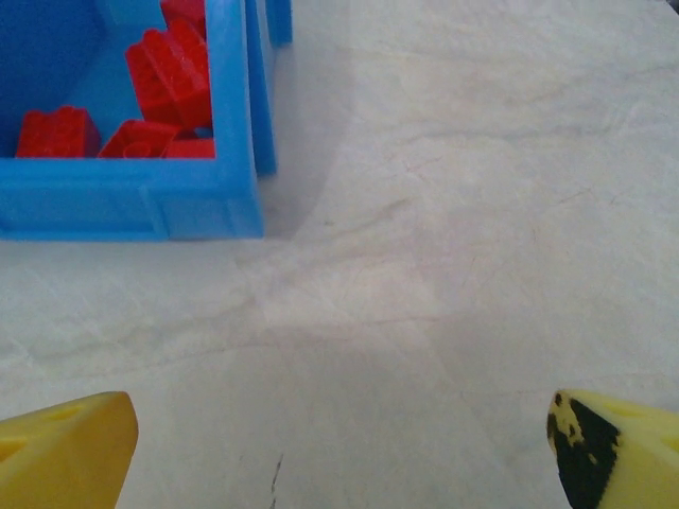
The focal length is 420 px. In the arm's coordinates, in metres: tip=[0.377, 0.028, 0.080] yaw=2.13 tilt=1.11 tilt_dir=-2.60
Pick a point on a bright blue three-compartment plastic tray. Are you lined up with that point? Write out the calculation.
Bright blue three-compartment plastic tray: pixel (62, 48)
Spot straight below the gripper: (335, 470)
Error right in the image ≈ -0.168 m
Error up in the image ≈ 0.229 m
Image right, in the arm's axes = (cos(yaw), sin(yaw)) = (cos(2.13), sin(2.13)) = (-0.531, 0.848)
Image up, in the arm's axes = (-sin(yaw), cos(yaw)) = (-0.848, -0.531)
Move = error right × image right + error up × image up = -0.168 × (-0.531, 0.848) + 0.229 × (-0.848, -0.531) = (-0.105, -0.264) m
New position = tip + move = (0.377, 0.028) + (-0.105, -0.264) = (0.272, -0.236) m
Distance to move = √((-0.105)² + (-0.264)²) = 0.284 m
Lined up (within 0.02 m)? 0.284 ≥ 0.02, so no
